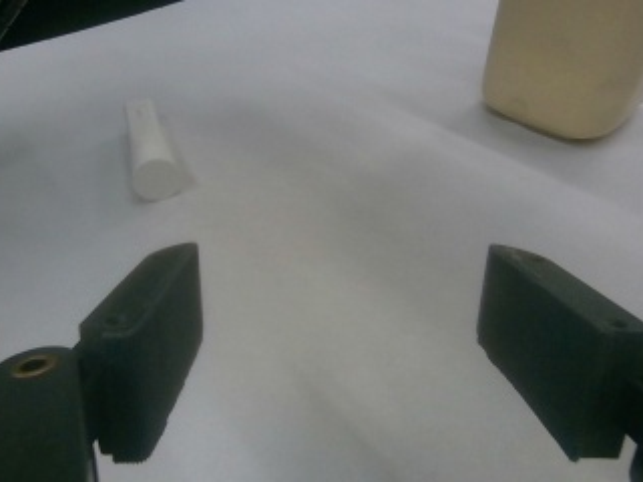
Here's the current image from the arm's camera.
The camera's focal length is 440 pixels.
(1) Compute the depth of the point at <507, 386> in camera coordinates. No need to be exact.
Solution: 0.17 m
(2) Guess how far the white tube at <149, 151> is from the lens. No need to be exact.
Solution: 0.24 m
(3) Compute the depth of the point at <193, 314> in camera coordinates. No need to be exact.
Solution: 0.09 m
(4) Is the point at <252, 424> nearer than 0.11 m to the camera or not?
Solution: no
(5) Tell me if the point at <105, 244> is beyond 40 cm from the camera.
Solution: no
